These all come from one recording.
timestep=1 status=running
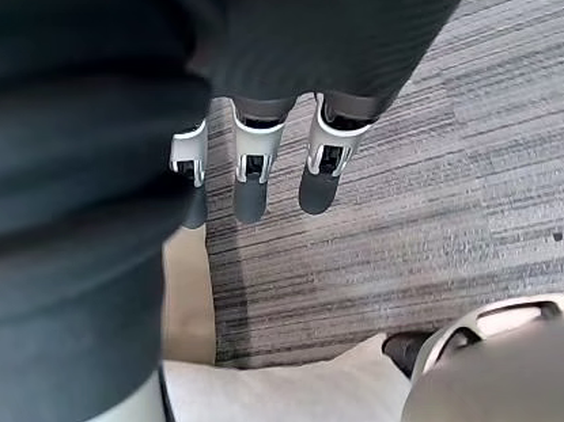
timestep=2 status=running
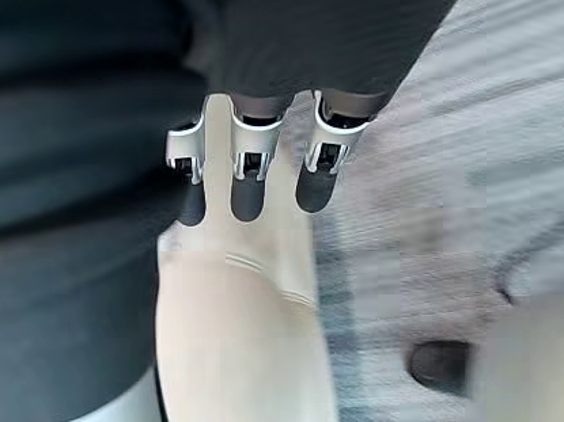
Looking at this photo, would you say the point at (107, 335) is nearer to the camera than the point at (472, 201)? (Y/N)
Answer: Y
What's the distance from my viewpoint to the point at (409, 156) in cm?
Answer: 63.7cm
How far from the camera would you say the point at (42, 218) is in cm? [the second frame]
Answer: 4.7cm
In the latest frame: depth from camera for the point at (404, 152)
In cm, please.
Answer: 64.3cm
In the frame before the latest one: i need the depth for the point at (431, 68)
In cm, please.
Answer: 64.3cm
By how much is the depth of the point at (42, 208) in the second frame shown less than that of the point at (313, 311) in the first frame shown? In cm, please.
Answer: 54.8cm
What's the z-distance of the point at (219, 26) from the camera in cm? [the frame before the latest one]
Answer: 6.4cm
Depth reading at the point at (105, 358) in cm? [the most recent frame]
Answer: 5.7cm
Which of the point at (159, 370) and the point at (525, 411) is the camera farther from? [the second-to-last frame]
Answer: the point at (525, 411)
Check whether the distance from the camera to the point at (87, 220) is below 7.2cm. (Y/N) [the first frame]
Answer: Y
